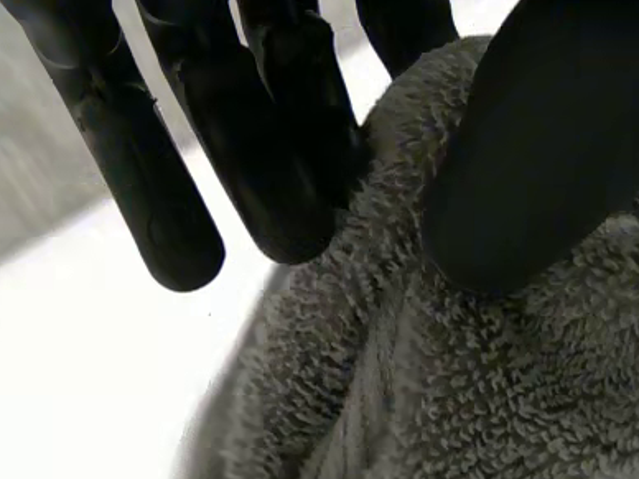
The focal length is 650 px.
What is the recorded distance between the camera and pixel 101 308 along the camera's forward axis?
1.512 feet

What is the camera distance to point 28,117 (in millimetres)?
635

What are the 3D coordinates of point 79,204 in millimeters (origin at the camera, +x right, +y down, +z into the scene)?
(-238, -34, 667)

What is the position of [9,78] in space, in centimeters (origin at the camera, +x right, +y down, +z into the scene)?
(-28.4, -14.8, 62.2)

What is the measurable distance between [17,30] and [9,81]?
47 millimetres

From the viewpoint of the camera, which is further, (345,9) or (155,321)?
(345,9)

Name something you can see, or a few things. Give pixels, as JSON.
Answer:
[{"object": "towel", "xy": [583, 413]}]

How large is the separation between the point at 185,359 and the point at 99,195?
0.350 meters

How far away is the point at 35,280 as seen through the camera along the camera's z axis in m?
0.550

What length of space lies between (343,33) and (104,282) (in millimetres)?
476

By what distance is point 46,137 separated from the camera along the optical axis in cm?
64.4

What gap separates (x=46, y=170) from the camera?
64.8 centimetres

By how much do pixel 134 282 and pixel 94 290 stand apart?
3.3 cm

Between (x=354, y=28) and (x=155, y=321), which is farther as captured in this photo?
(x=354, y=28)

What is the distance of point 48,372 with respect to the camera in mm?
409

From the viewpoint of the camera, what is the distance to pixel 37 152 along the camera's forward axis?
2.103ft

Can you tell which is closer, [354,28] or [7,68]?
[7,68]

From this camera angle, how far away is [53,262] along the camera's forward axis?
1.881 ft
